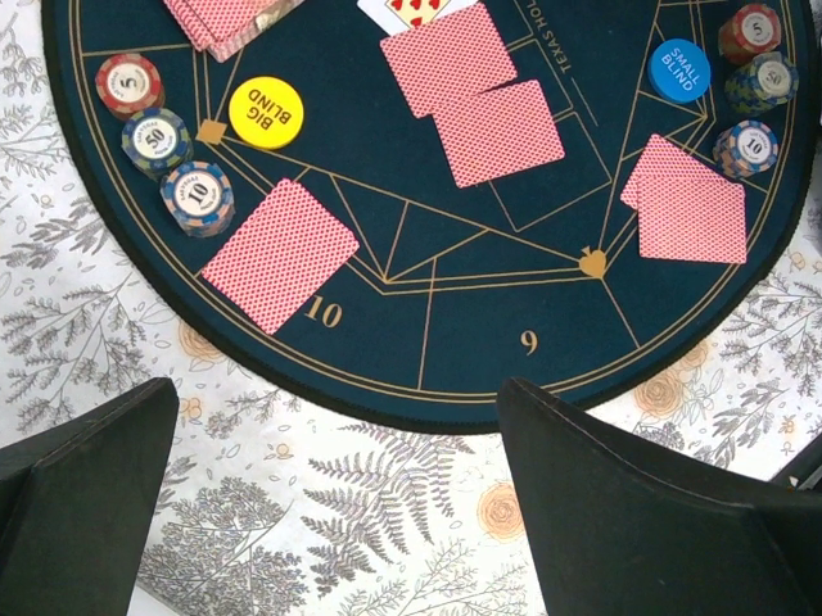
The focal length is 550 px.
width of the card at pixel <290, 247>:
9 cm
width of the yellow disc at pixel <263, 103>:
5 cm
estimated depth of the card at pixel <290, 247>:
37 cm
